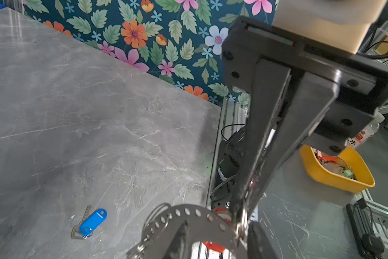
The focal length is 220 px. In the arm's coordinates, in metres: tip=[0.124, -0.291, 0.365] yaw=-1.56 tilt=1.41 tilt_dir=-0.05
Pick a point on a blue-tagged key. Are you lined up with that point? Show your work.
Blue-tagged key: at (92, 222)
Where the gripper would land, going straight down: (217, 239)
Gap right in the image ≈ -0.093 m
Gap up in the image ≈ 0.155 m
Image right, in the arm's axes = (cos(yaw), sin(yaw)) = (cos(-1.56), sin(-1.56)) = (0.011, -1.000)
Image up, in the arm's axes = (-sin(yaw), cos(yaw)) = (1.000, 0.011)
Move = gap right × image right + gap up × image up = -0.093 × (0.011, -1.000) + 0.155 × (1.000, 0.011) = (0.154, 0.095) m
Goal = tip + move = (0.124, -0.291) + (0.154, 0.095) = (0.278, -0.196) m
Length of the move = √(0.154² + 0.095²) = 0.181 m
Lined up (within 0.02 m)? 0.181 ≥ 0.02, so no
